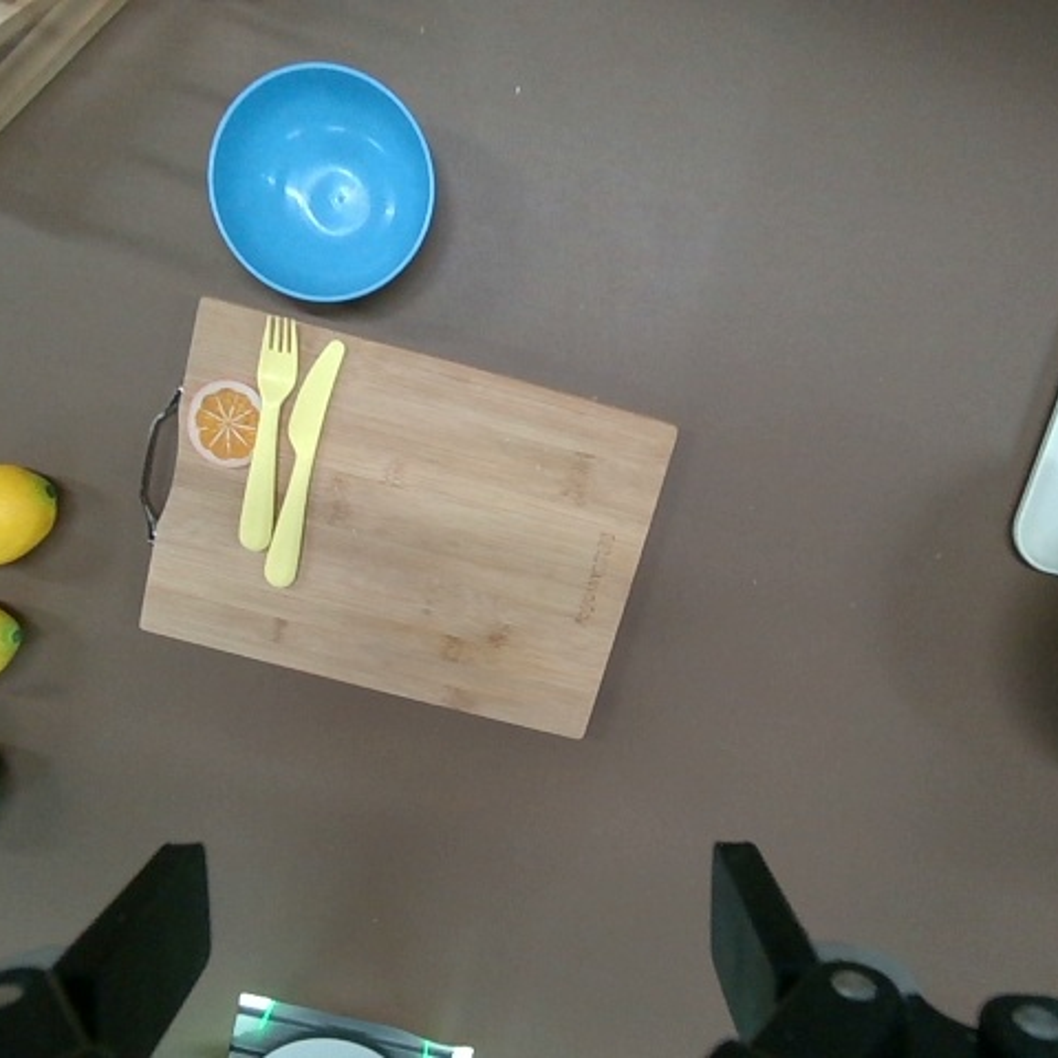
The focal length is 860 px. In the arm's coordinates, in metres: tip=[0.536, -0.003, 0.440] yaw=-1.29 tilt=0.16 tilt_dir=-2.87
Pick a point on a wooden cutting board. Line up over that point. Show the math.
Wooden cutting board: at (481, 505)
Where the gripper would land: (500, 474)
Error right in the image ≈ -0.013 m
Error up in the image ≈ -0.021 m
Image right, in the arm's axes = (cos(yaw), sin(yaw)) = (cos(-1.29), sin(-1.29)) = (0.277, -0.961)
Image up, in the arm's axes = (-sin(yaw), cos(yaw)) = (0.961, 0.277)
Move = error right × image right + error up × image up = -0.013 × (0.277, -0.961) + (-0.021) × (0.961, 0.277) = (-0.024, 0.007) m
Goal = tip + move = (0.536, -0.003) + (-0.024, 0.007) = (0.512, 0.004) m
Length of the move = √((-0.024)² + 0.007²) = 0.025 m
Lined up before moving (within 0.02 m)? 0.025 ≥ 0.02, so no
